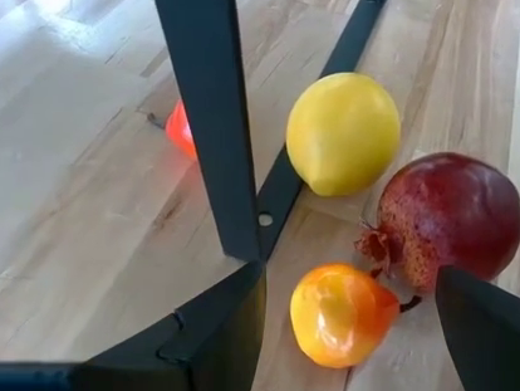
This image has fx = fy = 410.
Reading the scene left to right like a line of text, which comes first, the small orange fruit @ (x=343, y=308) or the pomegranate @ (x=449, y=221)? Answer: the small orange fruit
Which thirds line would the yellow lemon @ (x=343, y=128) have to cross the centre of the frame to reach: left or right? Answer: left
In a Cartesian frame with y pointing up over the image, would subtracting the y of the yellow lemon @ (x=343, y=128) from the y of the pomegranate @ (x=449, y=221) give a negative or positive number? Answer: negative
If the arm adds an item to the right end of the row formed by the yellow lemon @ (x=343, y=128) and the pomegranate @ (x=449, y=221), which one does it go next to, the yellow lemon @ (x=343, y=128) or the pomegranate @ (x=449, y=221)? Answer: the pomegranate
If this image were projected onto a see-through screen, is the small orange fruit @ (x=343, y=308) on the left or right for viewers on the projector's side? Answer: right
